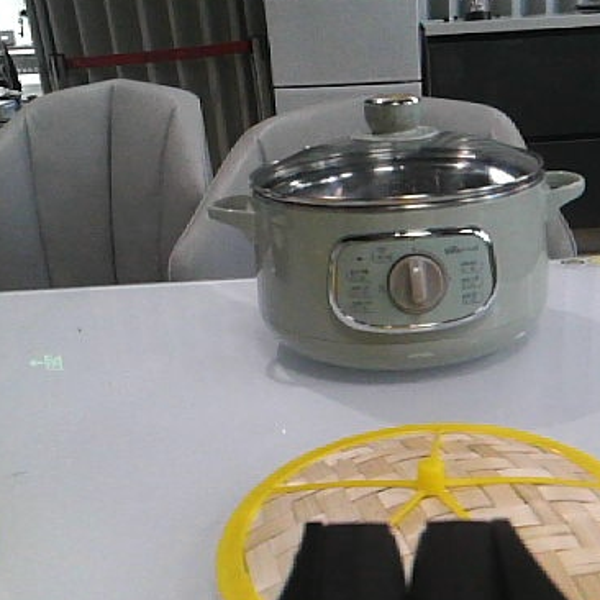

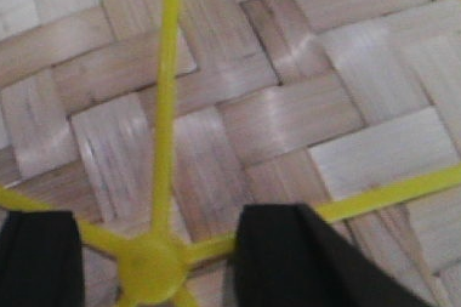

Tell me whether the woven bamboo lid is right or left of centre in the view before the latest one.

Right.

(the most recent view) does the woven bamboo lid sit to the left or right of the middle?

Right.

